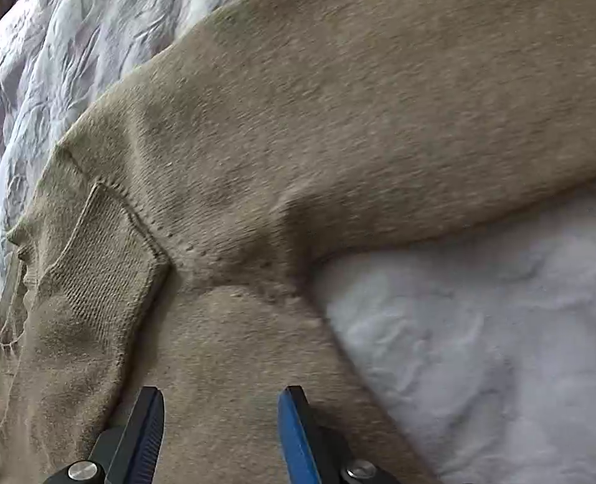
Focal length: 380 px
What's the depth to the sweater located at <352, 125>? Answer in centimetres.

about 12.4 cm

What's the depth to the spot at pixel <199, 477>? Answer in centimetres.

about 14.6 cm

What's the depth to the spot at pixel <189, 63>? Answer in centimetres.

about 16.2 cm

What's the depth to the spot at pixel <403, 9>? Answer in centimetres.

about 12.0 cm

